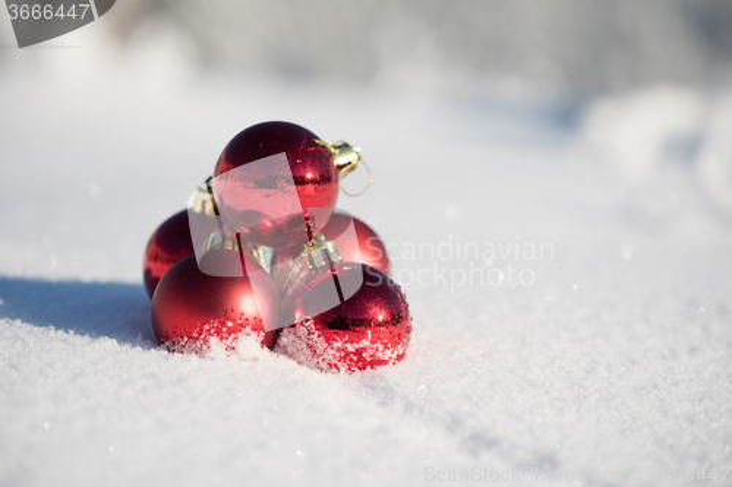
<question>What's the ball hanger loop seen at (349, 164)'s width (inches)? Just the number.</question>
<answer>0.5</answer>
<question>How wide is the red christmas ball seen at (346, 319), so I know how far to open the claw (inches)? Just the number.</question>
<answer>2.2</answer>
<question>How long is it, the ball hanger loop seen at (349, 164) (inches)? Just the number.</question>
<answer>1.1</answer>
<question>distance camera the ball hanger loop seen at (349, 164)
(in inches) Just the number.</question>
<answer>13.1</answer>
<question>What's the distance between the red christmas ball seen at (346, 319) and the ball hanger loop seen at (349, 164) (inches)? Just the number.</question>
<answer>3.2</answer>
